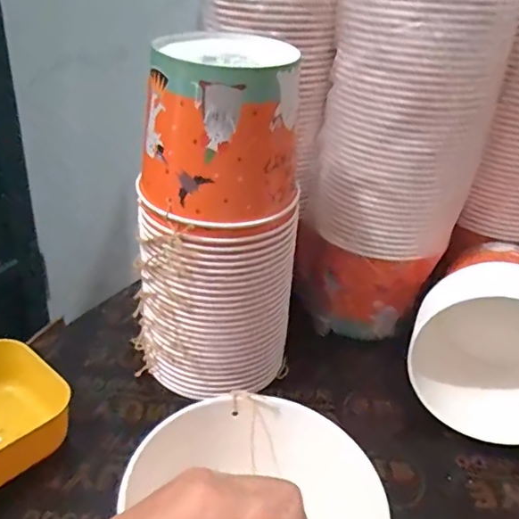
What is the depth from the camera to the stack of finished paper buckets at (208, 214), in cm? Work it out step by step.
Edge pixels: (217, 33), (213, 397)
Physical size across the view: about 37.3 cm
Size in pixels = sqrt((217 - 213)^2 + (397 - 33)^2) = 364 px
Focal length: about 520 px
Depth = focal length * physical size / size in pixels = 520 * 37.3 / 364 = 53.3 cm
